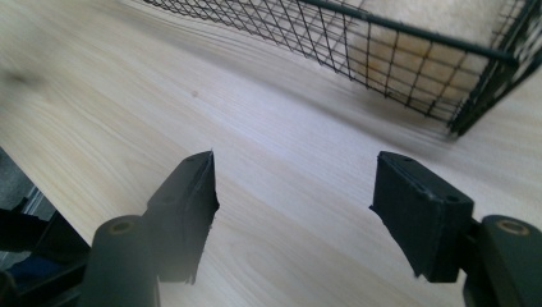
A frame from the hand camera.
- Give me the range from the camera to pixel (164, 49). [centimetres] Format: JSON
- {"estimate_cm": 25.8}
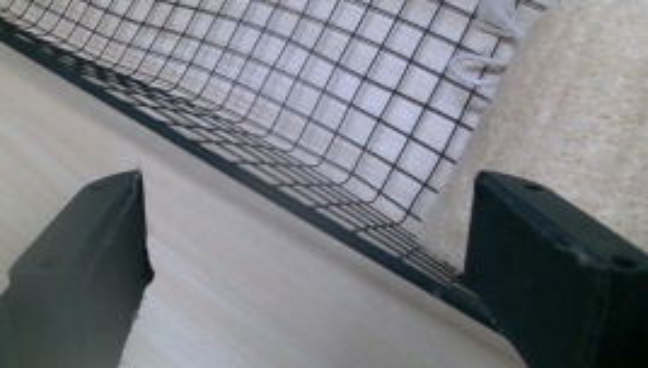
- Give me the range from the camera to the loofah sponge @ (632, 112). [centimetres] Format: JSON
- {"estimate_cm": 12.9}
